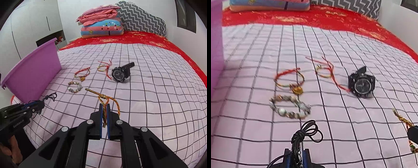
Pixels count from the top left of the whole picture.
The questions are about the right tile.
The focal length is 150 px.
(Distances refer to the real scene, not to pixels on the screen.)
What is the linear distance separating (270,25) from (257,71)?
0.42 meters

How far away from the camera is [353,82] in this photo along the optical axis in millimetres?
326

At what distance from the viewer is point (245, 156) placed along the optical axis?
0.17 m

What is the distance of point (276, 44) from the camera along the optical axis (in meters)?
0.48

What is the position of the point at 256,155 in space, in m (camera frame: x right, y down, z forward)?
(-0.082, 0.098, 0.175)

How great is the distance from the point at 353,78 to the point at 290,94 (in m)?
0.15

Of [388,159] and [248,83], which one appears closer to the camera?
[388,159]

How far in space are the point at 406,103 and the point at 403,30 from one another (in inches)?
67.83

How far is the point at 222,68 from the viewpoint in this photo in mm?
311

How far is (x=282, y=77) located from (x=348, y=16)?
1308mm

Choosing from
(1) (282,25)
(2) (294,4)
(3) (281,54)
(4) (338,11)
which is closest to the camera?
(3) (281,54)

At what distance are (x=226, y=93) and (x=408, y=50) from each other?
1145 mm

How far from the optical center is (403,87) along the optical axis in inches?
16.60

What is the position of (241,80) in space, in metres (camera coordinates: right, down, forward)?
(-0.157, -0.013, 0.292)

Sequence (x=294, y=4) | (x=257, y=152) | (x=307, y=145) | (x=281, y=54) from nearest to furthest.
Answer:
1. (x=257, y=152)
2. (x=307, y=145)
3. (x=281, y=54)
4. (x=294, y=4)

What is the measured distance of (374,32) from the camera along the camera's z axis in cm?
108.2

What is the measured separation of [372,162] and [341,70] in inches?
10.42

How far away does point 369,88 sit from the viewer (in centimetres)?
32.5

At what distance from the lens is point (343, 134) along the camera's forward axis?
234 mm

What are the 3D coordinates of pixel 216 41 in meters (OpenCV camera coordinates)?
(-0.194, -0.100, 0.243)

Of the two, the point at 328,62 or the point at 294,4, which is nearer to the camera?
the point at 328,62

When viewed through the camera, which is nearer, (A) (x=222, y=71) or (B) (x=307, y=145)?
(B) (x=307, y=145)

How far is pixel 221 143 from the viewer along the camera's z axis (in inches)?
6.81
